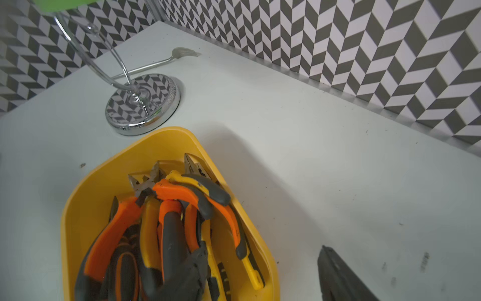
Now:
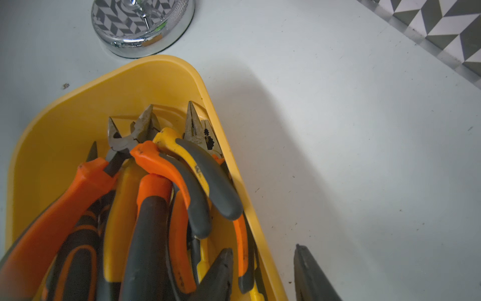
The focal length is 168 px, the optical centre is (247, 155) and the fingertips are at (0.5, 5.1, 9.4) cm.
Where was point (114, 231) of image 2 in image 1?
[146, 238]
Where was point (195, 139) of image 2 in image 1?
[194, 174]
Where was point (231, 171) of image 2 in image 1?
[222, 183]
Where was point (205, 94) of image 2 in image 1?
[198, 144]
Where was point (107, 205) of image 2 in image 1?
[133, 234]
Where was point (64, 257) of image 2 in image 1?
[115, 260]
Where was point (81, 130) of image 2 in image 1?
[107, 187]
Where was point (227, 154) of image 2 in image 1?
[218, 175]
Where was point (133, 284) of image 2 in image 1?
[170, 250]
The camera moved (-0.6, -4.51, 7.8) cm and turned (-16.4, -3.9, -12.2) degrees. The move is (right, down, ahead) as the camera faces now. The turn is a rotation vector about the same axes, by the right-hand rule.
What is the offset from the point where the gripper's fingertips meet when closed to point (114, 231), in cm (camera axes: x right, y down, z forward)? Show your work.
Match in image 1: (146, 238)
Lens distortion: small
Without the rotation = (146, 238) rotated by (16.4, 3.9, 12.2) degrees = (159, 164)
Disparity in y = 164 - 231 = -67 px
Pixels from centre = 164 - 155 = 9 px
Depth = (focal length * move down - pixels from centre * move ahead) / disparity = (168 * (-4.51) - 9 * 7.8) / (-67) = (-757.68 - 70.2) / (-67) = -827.88 / (-67) = 12.4 cm
Right of the camera ~ -9.9 cm
Down from the camera ~ 5.2 cm
Offset = (right, down, depth) - fingertips = (-9.9, 5.2, 12.4) - (0.5, 5.1, 9.4) = (-10.4, 0.1, 3.0) cm
Would closing now pinch that exact spot? no
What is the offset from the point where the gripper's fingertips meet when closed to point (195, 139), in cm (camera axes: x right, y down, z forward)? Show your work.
Match in image 1: (194, 174)
Lens distortion: small, but non-square pixels can throw off triangulation
Depth by eye ~ 16.8 cm
Right of the camera ~ -5.2 cm
Down from the camera ~ -1.4 cm
Offset = (right, down, depth) - fingertips = (-5.2, -1.4, 16.8) - (0.5, 5.1, 9.4) = (-5.7, -6.5, 7.4) cm
Would closing now pinch that exact spot? no
